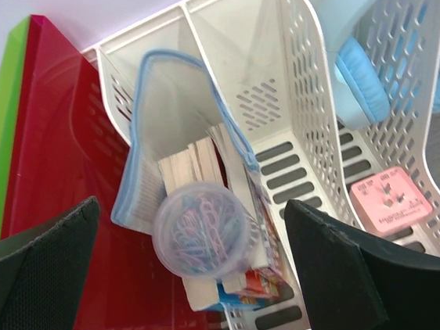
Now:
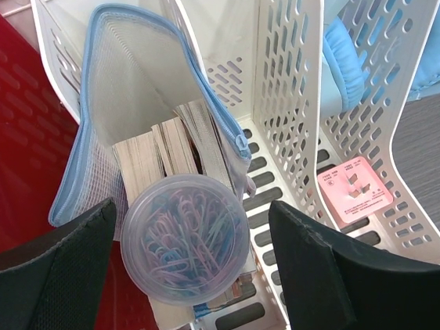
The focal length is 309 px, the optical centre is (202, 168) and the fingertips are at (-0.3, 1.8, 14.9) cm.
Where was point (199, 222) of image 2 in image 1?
[216, 220]
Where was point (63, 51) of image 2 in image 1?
[120, 90]
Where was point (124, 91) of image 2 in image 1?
[169, 115]
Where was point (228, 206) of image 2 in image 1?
[239, 210]
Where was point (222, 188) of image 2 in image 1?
[233, 196]
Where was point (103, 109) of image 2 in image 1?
[150, 132]
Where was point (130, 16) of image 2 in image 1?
[170, 58]
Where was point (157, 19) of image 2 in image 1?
[190, 59]
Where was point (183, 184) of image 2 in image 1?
[205, 189]
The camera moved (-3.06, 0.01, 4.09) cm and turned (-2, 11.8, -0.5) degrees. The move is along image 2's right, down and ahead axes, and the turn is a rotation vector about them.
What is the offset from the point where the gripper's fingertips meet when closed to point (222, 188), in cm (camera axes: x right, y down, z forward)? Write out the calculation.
In image 1: (233, 196)
Lens distortion: small
Corrected for the turn = (233, 196) rotated by (2, -11.8, 0.5) degrees = (169, 185)
Disparity in x = 169 - 222 = -53 px
Pixels from centre = 169 - 202 = -33 px
Depth = (focal length · move right - pixels from centre · move ahead) / disparity = (309 · (-3.06) - (-33) · 4.09) / (-53) = (-945.54 - (-134.97)) / (-53) = -810.57 / (-53) = 15.3 cm
Right of the camera = (x - centre x) · depth / focal length = (222 - 202) · 15.3 / 309 = 1.0 cm
Down from the camera = (y - centre y) · depth / focal length = (188 - 168) · 15.3 / 309 = 1.0 cm
Offset = (right, down, depth) - fingertips = (1.0, 1.0, 15.3) - (-0.3, 1.8, 14.9) = (1.3, -0.8, 0.4) cm
Would closing now pinch that exact spot? maybe
